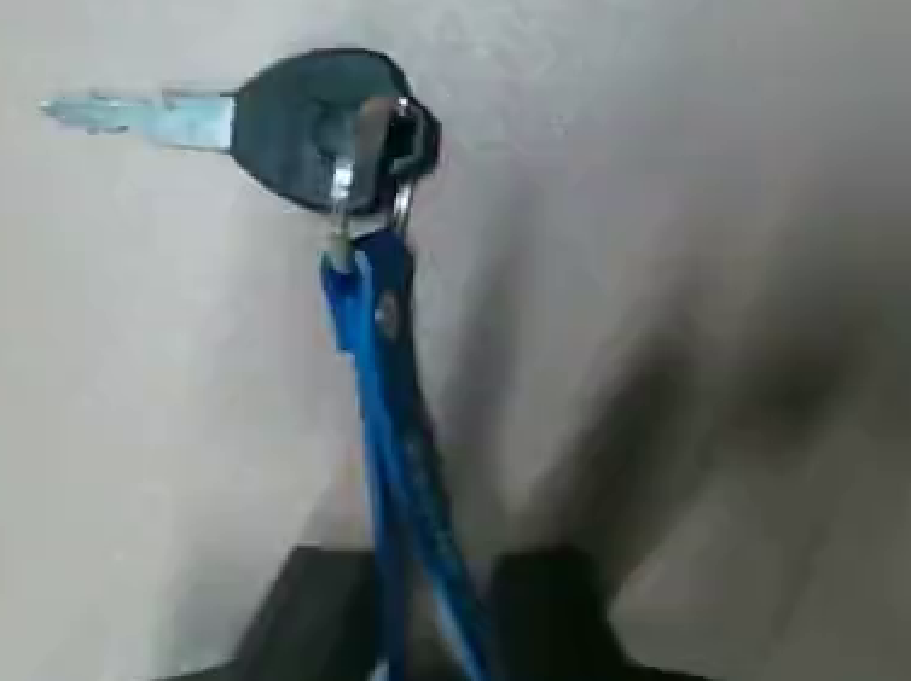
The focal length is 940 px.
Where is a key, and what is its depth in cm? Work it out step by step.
Pixel: (332, 131)
Opposite edges: (88, 131), (438, 131)
Size in pixels = 438 - 88 = 350 px
Actual size ~ 6.1 cm
Depth = focal length * actual size / size in pixels = 940 * 6.1 / 350 = 16.4 cm
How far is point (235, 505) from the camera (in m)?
0.168
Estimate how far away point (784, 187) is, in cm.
15.8
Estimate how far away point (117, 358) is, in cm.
16.6
